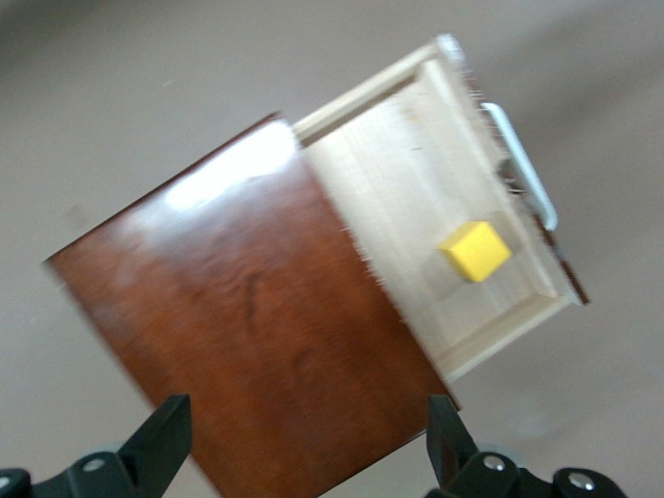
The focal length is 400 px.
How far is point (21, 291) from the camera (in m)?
0.576
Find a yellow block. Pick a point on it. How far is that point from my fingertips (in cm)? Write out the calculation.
Where the fingertips would meet: at (310, 405), depth: about 16.4 cm
Yellow block: at (475, 249), depth: about 44.5 cm
Forward = object depth - fingertip depth = 44.5 - 16.4 = 28.1 cm
Right of the fingertips: about 16.6 cm
Down from the fingertips: about -6.7 cm
Total distance = sqrt(forward^2 + right^2 + down^2) = sqrt(28.1^2 + 16.6^2 + (-6.7)^2) = 33.3 cm
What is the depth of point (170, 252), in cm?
37.2
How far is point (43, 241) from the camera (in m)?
0.569
